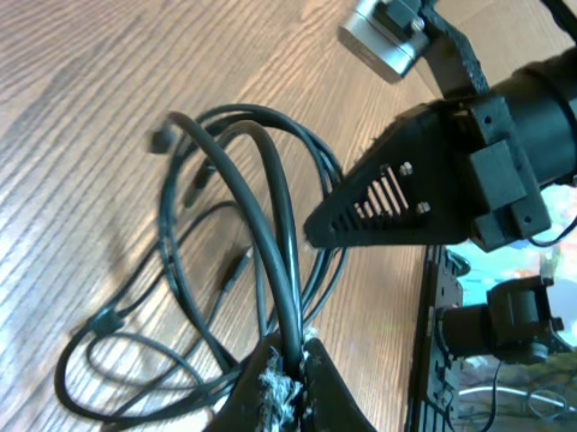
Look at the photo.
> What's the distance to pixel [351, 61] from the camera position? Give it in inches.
I'd say 25 in.
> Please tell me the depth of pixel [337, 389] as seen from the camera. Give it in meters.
I'd estimate 0.07 m.
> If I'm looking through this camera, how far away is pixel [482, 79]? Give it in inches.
The depth is 7 in.
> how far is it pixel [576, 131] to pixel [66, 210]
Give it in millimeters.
That's roughly 308 mm.
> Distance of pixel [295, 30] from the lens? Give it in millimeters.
Somewhere near 555 mm.
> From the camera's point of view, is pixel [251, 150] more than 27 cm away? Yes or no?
yes
